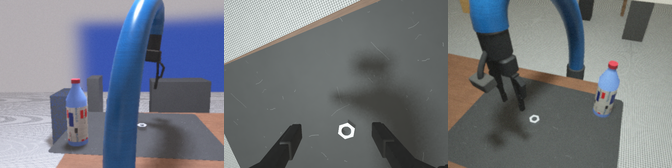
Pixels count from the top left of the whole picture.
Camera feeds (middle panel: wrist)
### From the camera, how far is the nut at (346, 133) in centimeters? Round it.
The depth is 27 centimetres.

### Tell me the distance from the viewpoint to the spot at pixel (402, 56). Give it in centimeters. Round it.
The spot at pixel (402, 56) sits about 24 centimetres away.

### Can you tell me which is farther away, the spot at pixel (322, 29) or the spot at pixel (249, 19)?
Farther: the spot at pixel (249, 19)

### Is the spot at pixel (368, 114) more remote from the camera than the spot at pixel (227, 121)? (Y/N)
N

### Is the spot at pixel (363, 2) nearer the camera than the spot at pixel (354, 149), or is it the reverse?
That would be the spot at pixel (363, 2).

